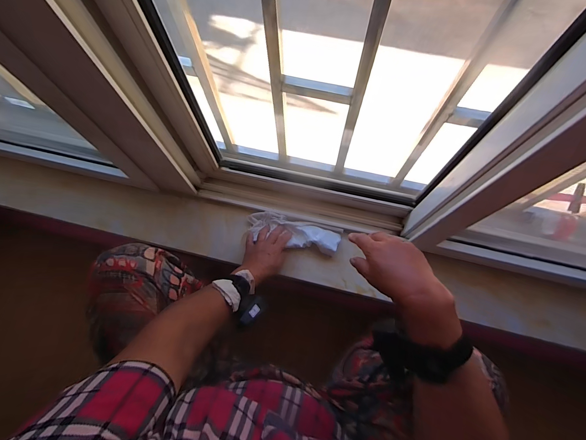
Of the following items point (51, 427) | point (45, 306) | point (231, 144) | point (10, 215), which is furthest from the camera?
point (45, 306)

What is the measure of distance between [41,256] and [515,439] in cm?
184.8

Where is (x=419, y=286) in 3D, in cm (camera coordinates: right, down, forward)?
(14.3, 7.5, 31.8)

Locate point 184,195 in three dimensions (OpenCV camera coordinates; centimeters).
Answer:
(-27.1, -6.1, 70.2)

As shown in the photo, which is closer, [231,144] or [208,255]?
[208,255]

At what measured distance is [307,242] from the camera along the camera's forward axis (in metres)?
0.671

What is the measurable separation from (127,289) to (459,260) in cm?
68.9

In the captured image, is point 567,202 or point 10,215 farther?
point 10,215

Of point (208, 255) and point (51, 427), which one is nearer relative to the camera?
point (51, 427)

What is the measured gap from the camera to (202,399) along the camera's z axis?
0.296 metres

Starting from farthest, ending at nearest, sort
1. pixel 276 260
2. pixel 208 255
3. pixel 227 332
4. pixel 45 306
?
pixel 45 306
pixel 208 255
pixel 276 260
pixel 227 332

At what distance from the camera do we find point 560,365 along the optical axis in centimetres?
85.5

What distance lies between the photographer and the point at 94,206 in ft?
2.510

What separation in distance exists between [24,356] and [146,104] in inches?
50.25

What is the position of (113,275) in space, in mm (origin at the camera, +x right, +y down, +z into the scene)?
(-243, 75, 380)

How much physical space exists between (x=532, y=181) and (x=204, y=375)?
55.1 centimetres

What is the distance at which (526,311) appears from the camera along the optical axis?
25.38 inches

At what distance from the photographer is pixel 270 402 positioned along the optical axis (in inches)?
13.92

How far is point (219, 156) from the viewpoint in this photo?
670 mm

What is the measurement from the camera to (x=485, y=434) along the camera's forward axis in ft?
0.915

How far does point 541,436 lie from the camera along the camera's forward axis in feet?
2.899

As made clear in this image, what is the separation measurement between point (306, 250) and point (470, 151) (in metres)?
0.387

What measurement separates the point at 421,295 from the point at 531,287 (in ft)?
1.792
